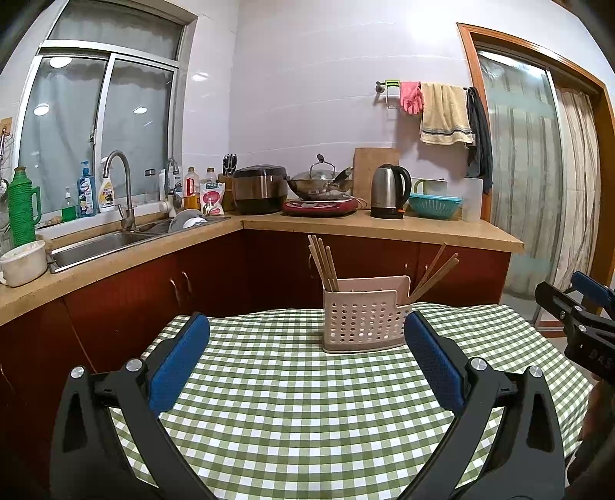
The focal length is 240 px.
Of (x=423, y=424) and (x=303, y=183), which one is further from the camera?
(x=303, y=183)

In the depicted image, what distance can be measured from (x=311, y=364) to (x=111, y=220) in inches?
43.87

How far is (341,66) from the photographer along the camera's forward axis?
1.137 m

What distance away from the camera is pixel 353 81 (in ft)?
3.756

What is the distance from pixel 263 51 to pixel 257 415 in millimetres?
1995

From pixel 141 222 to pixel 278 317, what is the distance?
938 millimetres

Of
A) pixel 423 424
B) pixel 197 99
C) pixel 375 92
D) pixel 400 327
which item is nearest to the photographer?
pixel 423 424

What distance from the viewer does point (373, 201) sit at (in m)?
0.984

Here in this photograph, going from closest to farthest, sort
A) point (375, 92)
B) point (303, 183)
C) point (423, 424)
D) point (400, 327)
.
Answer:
1. point (423, 424)
2. point (400, 327)
3. point (303, 183)
4. point (375, 92)

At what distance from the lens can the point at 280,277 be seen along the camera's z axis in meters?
0.995

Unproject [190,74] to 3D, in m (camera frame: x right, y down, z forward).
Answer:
(-0.777, -1.144, 1.104)

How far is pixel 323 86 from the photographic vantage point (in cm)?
122.0

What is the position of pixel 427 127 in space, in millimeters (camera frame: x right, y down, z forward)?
(626, -631, 1013)

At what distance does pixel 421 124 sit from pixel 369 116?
313mm

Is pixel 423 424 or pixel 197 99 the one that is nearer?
pixel 423 424

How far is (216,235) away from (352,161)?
874 millimetres

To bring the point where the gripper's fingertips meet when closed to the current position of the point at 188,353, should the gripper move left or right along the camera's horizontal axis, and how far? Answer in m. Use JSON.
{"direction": "left", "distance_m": 0.051}

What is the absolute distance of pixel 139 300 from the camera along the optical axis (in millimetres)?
549

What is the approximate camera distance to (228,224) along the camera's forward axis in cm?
91.6

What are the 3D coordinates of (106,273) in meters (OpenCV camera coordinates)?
(-0.512, 0.064, 0.439)

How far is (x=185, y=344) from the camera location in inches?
3.32

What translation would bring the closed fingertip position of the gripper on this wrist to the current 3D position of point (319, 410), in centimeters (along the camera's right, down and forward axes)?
(2.0, 22.3, 18.3)

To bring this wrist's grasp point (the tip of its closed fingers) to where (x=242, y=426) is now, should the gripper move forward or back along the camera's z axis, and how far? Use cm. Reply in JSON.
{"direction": "forward", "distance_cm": 14.3}

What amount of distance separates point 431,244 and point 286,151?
1.085 meters

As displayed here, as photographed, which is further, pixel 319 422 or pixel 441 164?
pixel 441 164

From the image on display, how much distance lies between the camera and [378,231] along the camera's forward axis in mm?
771

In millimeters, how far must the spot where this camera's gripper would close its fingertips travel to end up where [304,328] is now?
444
